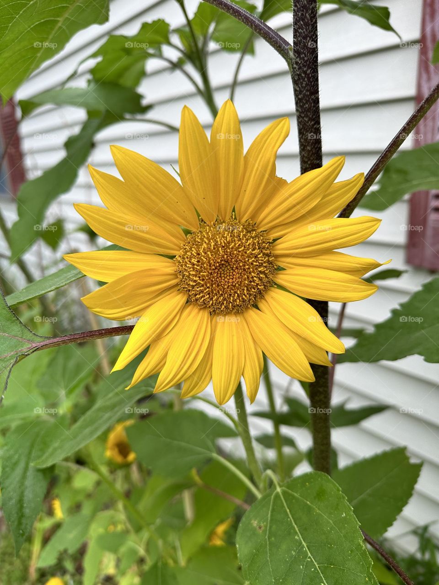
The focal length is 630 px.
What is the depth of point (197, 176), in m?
0.255
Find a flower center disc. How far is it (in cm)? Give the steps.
Pixel: (225, 265)
Edge pixels: (179, 285), (271, 247)
Apparent size = √((271 − 179)² + (285 − 247)²) = 100 px
Actual size ≈ 4.4 cm
Depth = focal length × actual size ÷ apparent size = 630 × 4.4 ÷ 100 = 27.7 cm
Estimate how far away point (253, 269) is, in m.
0.275
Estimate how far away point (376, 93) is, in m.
0.536
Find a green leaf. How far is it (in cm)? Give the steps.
Pixel: (51, 186)
Edge pixels: (12, 260), (104, 114)
Apparent size = √((104 − 12)² + (260 − 114)²) = 173 px
Actual size ≈ 11.4 cm
Depth = focal length × actual size ÷ apparent size = 630 × 11.4 ÷ 173 = 41.5 cm
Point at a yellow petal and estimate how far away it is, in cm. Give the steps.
Pixel: (227, 156)
Edge pixels: (227, 99), (227, 217)
Apparent size = 217 − 99 = 118 px
Actual size ≈ 4.7 cm
Depth = focal length × actual size ÷ apparent size = 630 × 4.7 ÷ 118 = 25.1 cm
